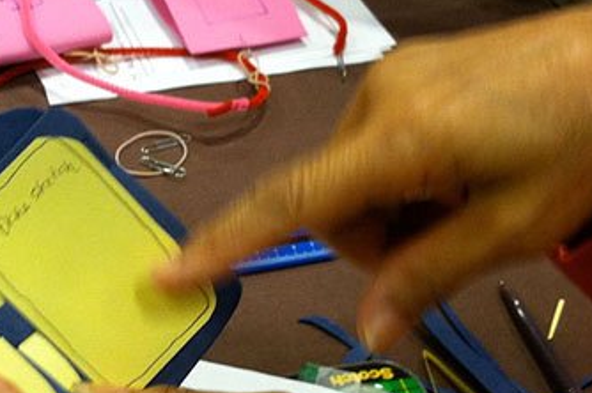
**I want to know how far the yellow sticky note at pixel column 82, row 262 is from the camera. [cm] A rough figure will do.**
Estimated at 56 cm.

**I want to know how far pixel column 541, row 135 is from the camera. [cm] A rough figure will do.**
Estimated at 54 cm.

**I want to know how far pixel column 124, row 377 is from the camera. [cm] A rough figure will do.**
Estimated at 56 cm.

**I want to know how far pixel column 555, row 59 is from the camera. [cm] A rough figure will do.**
Estimated at 56 cm.

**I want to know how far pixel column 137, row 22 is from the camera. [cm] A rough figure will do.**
Estimated at 84 cm.

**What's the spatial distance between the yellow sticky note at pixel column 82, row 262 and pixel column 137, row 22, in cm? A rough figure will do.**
About 31 cm apart.

